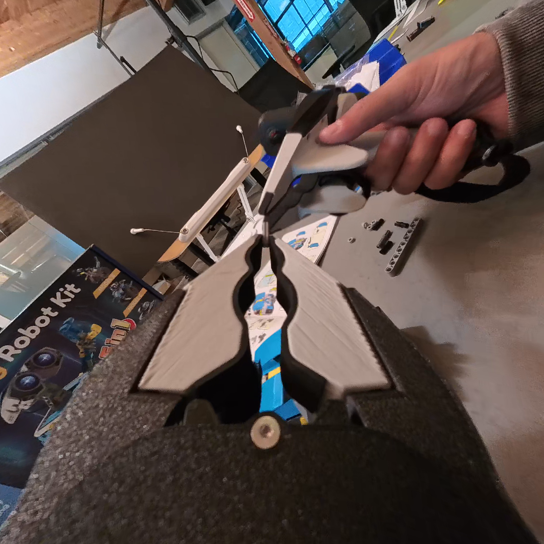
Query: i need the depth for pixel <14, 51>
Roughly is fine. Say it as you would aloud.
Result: two hundred ninety-two centimetres
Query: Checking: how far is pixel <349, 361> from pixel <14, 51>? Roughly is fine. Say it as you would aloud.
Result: four hundred ninety centimetres
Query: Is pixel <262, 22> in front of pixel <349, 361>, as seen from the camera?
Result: nope
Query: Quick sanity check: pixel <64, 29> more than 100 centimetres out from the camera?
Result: yep
